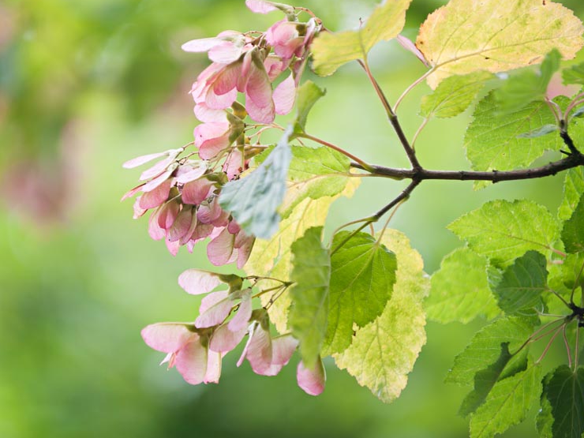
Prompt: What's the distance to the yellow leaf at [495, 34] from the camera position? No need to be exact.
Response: About 37cm from the camera.

